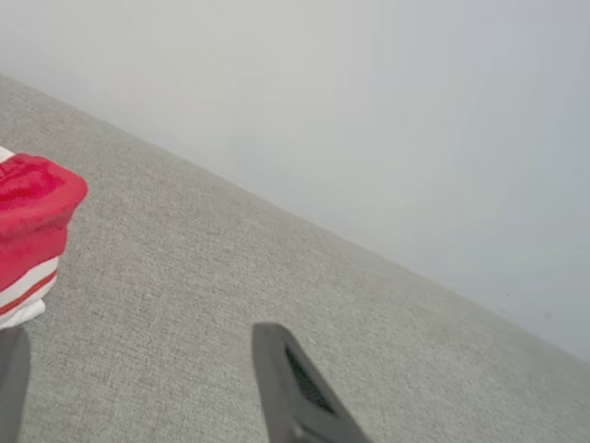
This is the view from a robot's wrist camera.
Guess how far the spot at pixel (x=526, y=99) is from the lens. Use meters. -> 0.649
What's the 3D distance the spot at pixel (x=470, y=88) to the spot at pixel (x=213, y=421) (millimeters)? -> 499
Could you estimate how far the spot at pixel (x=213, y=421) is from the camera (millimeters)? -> 240
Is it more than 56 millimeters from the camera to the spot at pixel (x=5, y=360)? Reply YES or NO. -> YES
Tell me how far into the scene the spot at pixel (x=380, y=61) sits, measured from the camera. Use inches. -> 24.0
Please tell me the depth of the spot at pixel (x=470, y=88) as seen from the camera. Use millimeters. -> 638
